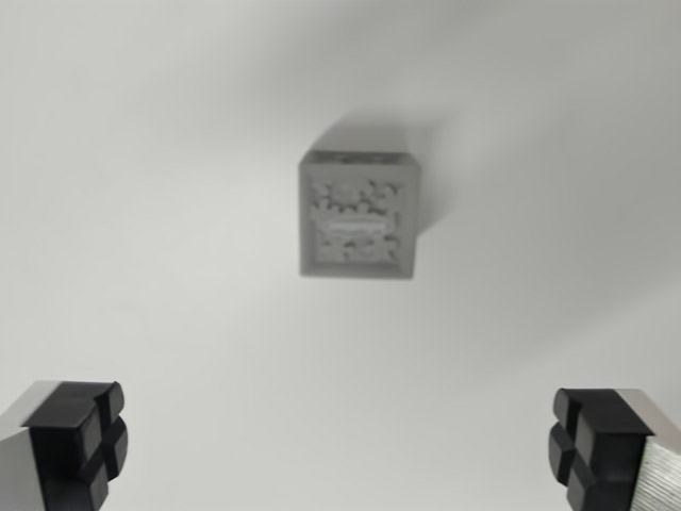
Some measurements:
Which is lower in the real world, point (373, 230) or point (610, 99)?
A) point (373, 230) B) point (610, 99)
B
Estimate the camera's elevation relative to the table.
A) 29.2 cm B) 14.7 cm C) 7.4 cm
A
